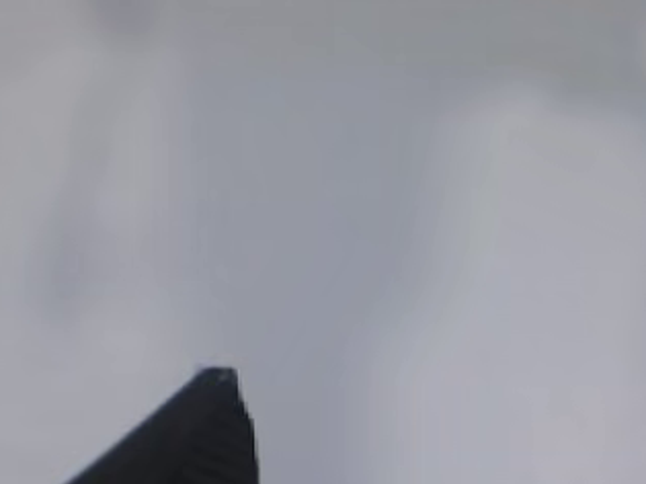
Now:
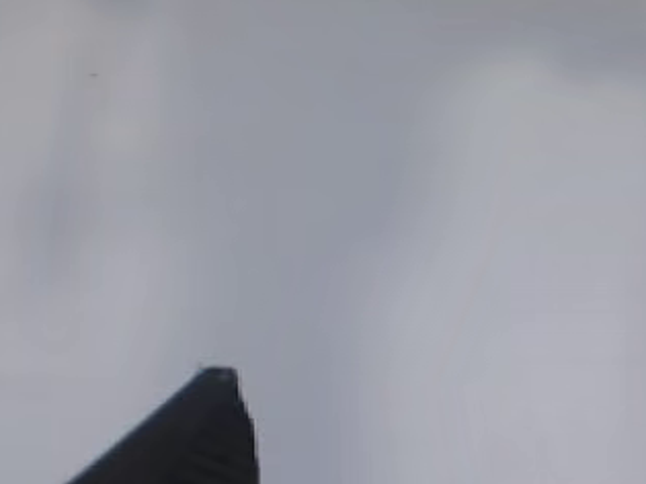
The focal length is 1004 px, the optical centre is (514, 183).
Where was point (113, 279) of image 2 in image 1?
[119, 350]
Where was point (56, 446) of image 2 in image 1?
out of view
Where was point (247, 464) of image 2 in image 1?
on the gripper
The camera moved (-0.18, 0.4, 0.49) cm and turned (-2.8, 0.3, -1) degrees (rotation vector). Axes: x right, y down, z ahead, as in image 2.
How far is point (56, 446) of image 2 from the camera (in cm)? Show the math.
Same point in image 1: out of view, so can't triangulate
Depth by eye ≈ 27.3 cm
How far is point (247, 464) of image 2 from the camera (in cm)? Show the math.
Same point in image 1: it moves with the camera, so can't triangulate
Depth by eye ≈ 11.3 cm
